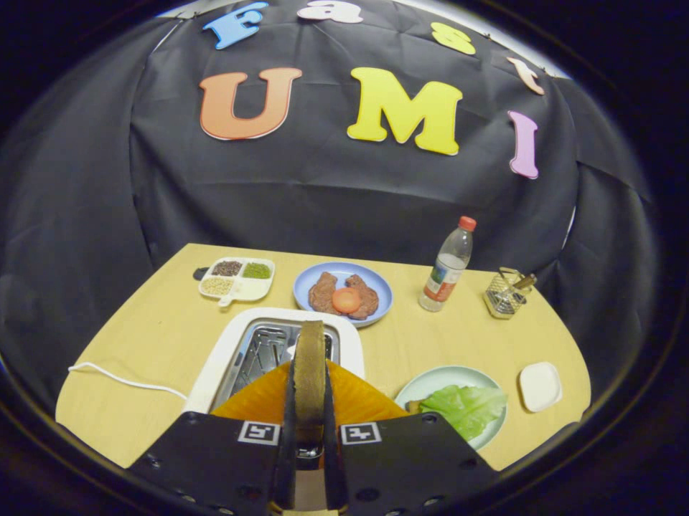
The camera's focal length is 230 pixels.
Estimate the distance between the camera and the point at (433, 380). 298 mm
What's the distance from my viewpoint to the point at (430, 322)? 452 mm
Guess how far the point at (335, 127) is from the lens. 577 mm
When you look at this picture and think about how far things are from the camera, which would you say is nearer, the point at (273, 304) or the point at (207, 373)? The point at (207, 373)
